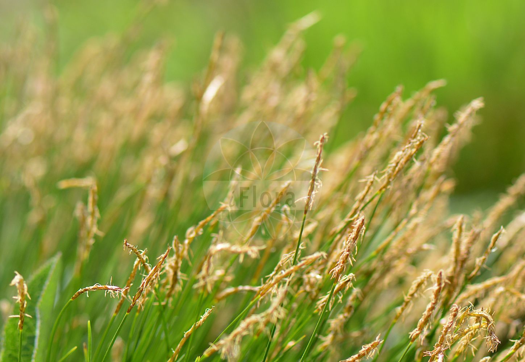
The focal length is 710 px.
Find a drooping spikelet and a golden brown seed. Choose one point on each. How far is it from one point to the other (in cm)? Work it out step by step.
Drooping spikelet: at (85, 217), depth ≈ 27.8 cm
Golden brown seed: at (20, 298), depth ≈ 22.3 cm
Offset in the image plane ≈ 2.3 cm
Depth offset = 27.8 - 22.3 = 5.5 cm
Total distance = √(offset in the image plane² + depth offset²) = √(2.3² + 5.5²) = 6.0 cm
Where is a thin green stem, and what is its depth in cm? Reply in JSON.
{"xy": [103, 337], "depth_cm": 24.0}
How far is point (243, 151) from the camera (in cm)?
38.4
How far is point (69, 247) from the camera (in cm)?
36.0
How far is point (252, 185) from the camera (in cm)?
35.2
